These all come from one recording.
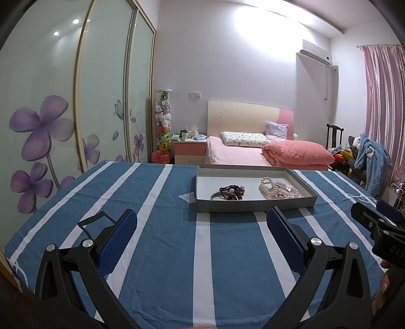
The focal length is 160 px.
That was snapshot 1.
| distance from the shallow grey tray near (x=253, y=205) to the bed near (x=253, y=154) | 151 cm |
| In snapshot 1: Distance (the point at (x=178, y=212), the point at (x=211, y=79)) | 231 cm |
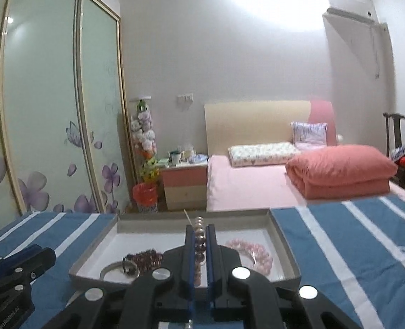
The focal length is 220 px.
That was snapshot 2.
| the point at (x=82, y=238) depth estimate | 41 cm |
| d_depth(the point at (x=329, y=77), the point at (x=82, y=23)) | 80 cm |
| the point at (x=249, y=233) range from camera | 40 cm |
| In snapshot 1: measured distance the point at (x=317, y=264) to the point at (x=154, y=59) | 273 cm |
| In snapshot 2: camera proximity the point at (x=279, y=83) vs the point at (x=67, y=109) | the point at (x=67, y=109) |
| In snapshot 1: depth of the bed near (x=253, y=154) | 174 cm |
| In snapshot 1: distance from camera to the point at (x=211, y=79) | 216 cm |
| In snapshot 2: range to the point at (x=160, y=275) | 7 cm |
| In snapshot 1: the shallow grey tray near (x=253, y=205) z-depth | 33 cm |
